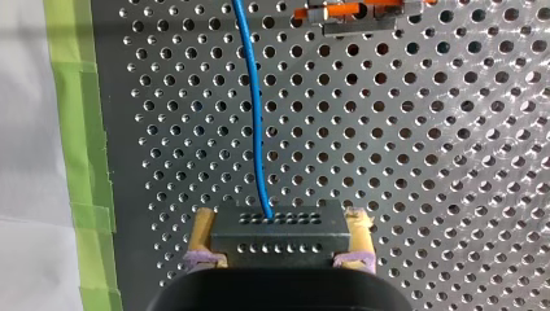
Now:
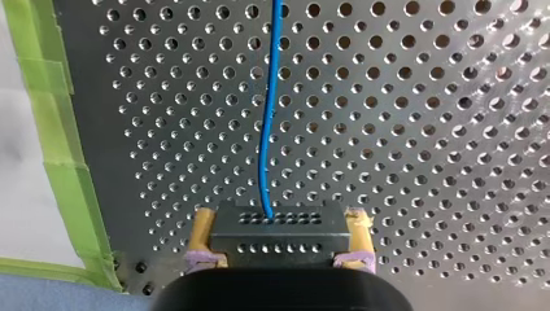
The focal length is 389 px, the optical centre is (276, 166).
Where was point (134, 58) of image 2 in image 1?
[172, 207]
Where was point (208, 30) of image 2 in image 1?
[236, 189]
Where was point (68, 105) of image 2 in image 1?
[109, 241]
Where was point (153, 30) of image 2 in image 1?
[191, 187]
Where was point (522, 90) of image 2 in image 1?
[493, 246]
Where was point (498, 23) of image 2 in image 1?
[470, 198]
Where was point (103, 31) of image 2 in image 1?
[148, 186]
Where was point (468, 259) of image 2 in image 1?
out of view
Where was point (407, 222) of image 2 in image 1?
out of view
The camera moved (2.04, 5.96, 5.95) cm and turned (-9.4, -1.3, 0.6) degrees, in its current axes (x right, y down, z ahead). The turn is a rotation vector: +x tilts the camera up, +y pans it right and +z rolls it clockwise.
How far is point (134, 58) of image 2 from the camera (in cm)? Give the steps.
In image 1: (172, 207)
Lens distortion: small
Corrected for the turn = (172, 207) rotated by (9.4, 1.3, -0.6) degrees = (182, 144)
Shift in y = 144 - 58 = 86 px
Pixels from centre = 144 - 166 = -22 px
Depth = (focal length * move down - pixels from centre * move ahead) / shift = (389 * 5.96 - (-22) * 5.95) / 86 = (2318.44 - (-130.9)) / 86 = 2449.34 / 86 = 28.5 cm
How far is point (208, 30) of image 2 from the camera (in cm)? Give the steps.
In image 1: (236, 189)
Lens distortion: small
Corrected for the turn = (236, 189) rotated by (9.4, 1.3, -0.6) degrees = (245, 125)
Shift in y = 125 - 30 = 95 px
Pixels from centre = 125 - 166 = -41 px
Depth = (focal length * move down - pixels from centre * move ahead) / shift = (389 * 5.96 - (-41) * 5.95) / 95 = (2318.44 - (-243.95)) / 95 = 2562.39 / 95 = 27.0 cm
